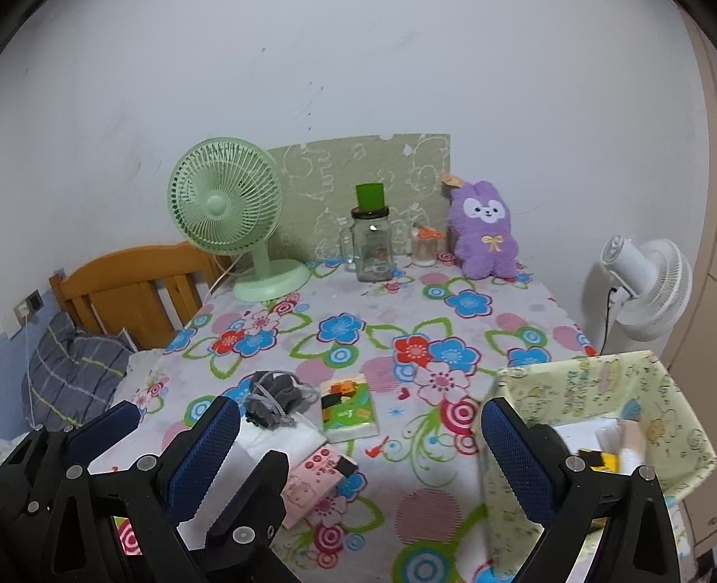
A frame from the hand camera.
1. Q: distance between the point at 223,377 and the point at 488,312? Give it in inches. A rough figure will do. Tell me briefly.
approx 17 inches
2. Tell me the distance from the viewpoint to the point at 223,377. Give it in inches. A rough figure will do. Tell me briefly.
About 15 inches.
3. How far does the point at 406,283 sit from the point at 438,481? Give it in inches. A rough figure will do. Tell me briefly.
Straight line: 15 inches.
4. Camera distance of the point at 540,138? Give it in inches. A rough figure will do. Answer in a sentence.
It's 21 inches away.
5. Estimate how far from the lens the point at 488,312 is. Give it in inches. A rough figure will do. Answer in a sentence.
The depth is 18 inches.
